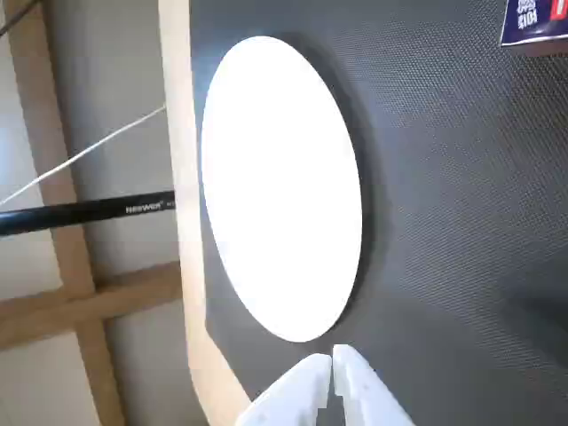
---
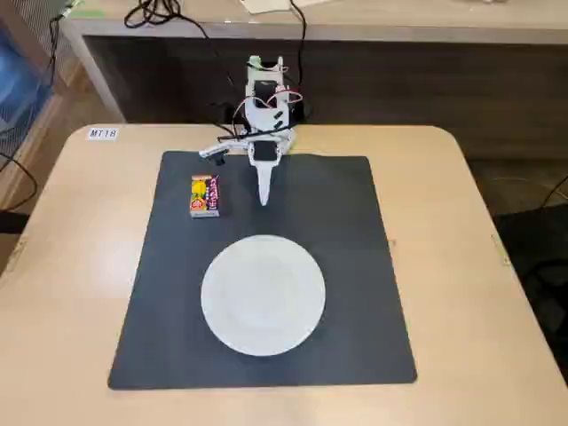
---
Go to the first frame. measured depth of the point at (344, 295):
16 cm.
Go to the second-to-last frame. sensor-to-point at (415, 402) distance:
14 cm.
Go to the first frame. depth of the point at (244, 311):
26 cm.
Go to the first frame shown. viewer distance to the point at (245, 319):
26 cm.
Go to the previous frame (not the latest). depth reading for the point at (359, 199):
14 cm.
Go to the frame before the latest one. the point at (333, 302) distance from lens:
17 cm.
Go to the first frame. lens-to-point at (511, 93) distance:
9 cm.
